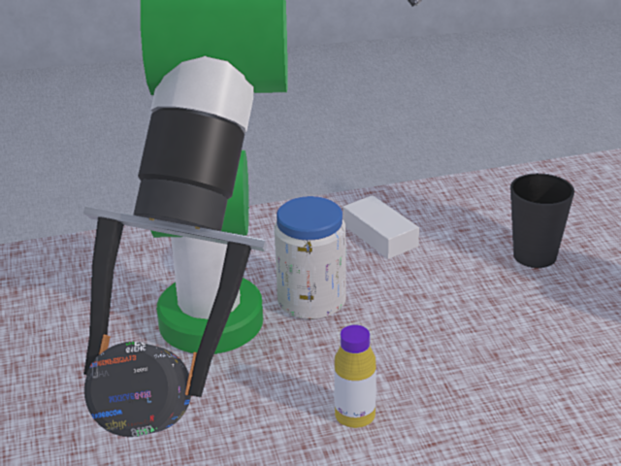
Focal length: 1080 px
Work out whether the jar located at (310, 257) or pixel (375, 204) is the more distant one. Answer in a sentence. That's pixel (375, 204).
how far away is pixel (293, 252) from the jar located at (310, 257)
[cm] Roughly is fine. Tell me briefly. About 2 cm, straight-line.
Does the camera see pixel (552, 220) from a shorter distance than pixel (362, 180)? Yes.
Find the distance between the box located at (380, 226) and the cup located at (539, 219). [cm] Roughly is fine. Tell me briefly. Roughly 20 cm in a straight line.
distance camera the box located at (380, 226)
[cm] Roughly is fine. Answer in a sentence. It's about 140 cm away.
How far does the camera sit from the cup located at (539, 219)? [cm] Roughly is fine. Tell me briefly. Close to 132 cm.
